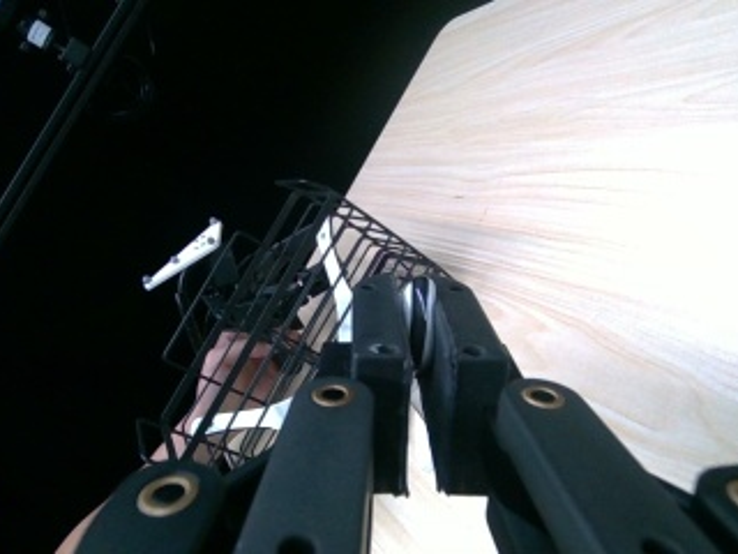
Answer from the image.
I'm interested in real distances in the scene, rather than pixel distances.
Between point <358, 45> and point <716, 418>, the distance is 1.190 m.
In this photo, of point <471, 532> and point <312, 437>, the more distant one is point <471, 532>.
The range from the camera to point <716, 418> is 0.216 m.
For point <388, 326> versus point <358, 45>, the deeper object is point <358, 45>.
In this image, the depth of point <605, 95> is roughly 0.363 m.
Point <453, 257> lies at roughly 0.411 m from the camera.
